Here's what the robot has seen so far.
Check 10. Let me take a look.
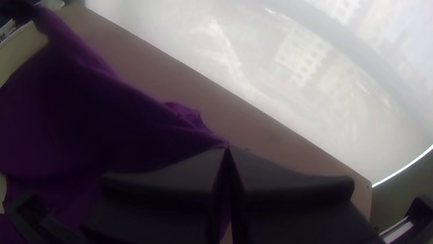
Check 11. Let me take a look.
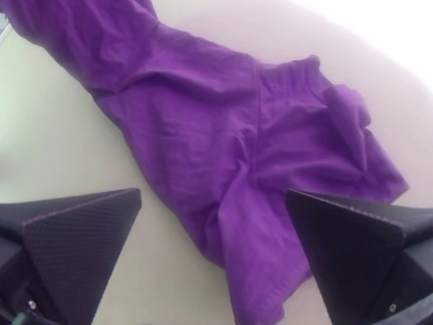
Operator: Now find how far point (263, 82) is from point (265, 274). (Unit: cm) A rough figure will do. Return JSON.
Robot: {"value_cm": 18}
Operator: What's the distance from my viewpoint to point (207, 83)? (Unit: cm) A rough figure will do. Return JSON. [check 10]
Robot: {"value_cm": 36}
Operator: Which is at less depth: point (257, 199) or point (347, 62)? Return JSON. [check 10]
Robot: {"value": "point (257, 199)"}
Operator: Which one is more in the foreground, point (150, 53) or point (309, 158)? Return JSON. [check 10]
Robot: {"value": "point (309, 158)"}
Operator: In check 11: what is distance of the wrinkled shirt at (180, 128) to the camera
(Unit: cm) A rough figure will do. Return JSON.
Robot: {"value_cm": 22}
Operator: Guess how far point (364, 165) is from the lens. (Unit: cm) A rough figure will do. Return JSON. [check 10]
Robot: {"value_cm": 51}
